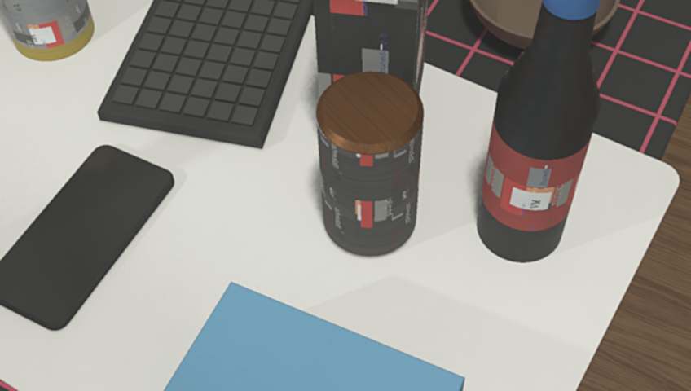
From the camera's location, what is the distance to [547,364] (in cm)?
61.9

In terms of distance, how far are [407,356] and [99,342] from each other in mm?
214

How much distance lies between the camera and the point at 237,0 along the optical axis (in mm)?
795

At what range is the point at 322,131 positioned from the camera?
0.582m

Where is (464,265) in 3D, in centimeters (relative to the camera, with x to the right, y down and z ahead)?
(8.2, 4.8, 66.3)

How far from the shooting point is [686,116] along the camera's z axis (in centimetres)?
183.4

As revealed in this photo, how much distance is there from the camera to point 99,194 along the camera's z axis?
69.4 cm

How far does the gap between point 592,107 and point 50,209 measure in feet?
1.248

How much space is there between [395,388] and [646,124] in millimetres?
323

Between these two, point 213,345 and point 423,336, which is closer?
point 213,345

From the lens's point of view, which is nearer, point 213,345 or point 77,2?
point 213,345

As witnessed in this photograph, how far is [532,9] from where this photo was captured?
80.1 centimetres

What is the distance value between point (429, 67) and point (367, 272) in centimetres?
19.6

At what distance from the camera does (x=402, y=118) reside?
0.581 meters

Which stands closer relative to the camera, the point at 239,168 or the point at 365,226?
the point at 365,226

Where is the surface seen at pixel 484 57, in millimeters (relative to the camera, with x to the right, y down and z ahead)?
(111, -111, 776)

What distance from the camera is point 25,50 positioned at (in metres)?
0.777
